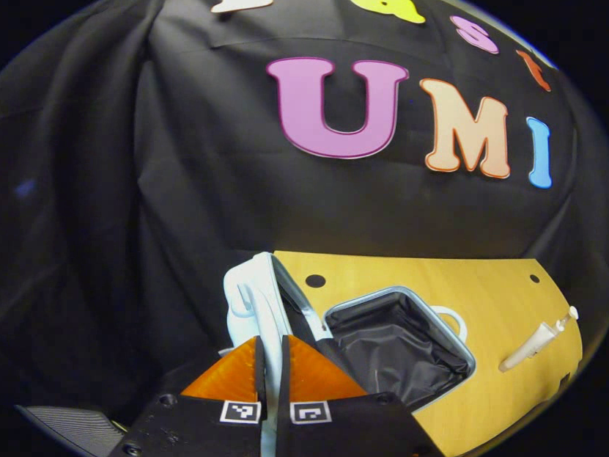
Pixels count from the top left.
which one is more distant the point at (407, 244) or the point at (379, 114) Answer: point at (407, 244)
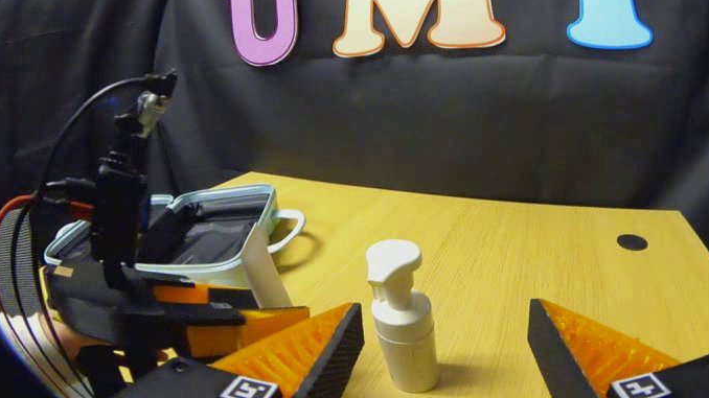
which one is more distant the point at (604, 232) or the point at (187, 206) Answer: point at (187, 206)
